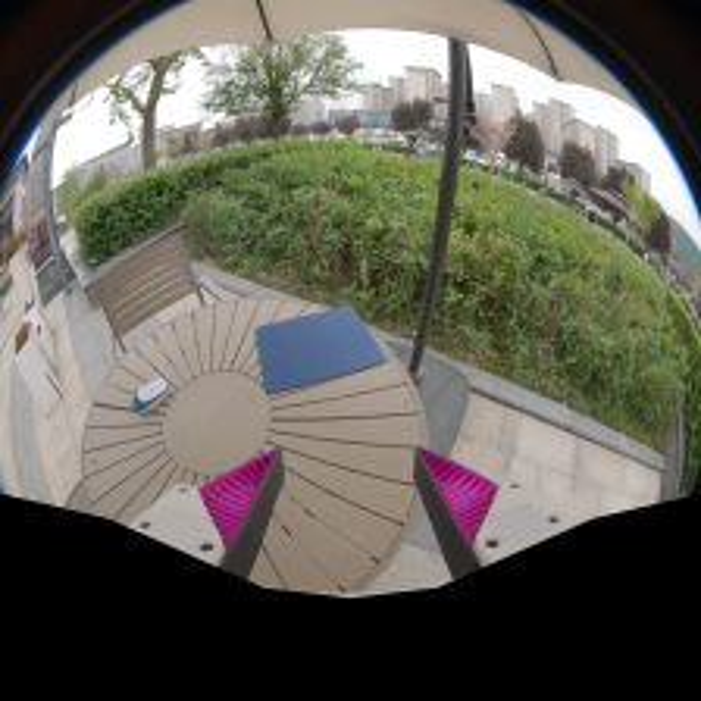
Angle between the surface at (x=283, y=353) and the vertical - 89°
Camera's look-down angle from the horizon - 45°
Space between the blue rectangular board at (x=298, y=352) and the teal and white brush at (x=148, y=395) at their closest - 0.216 m
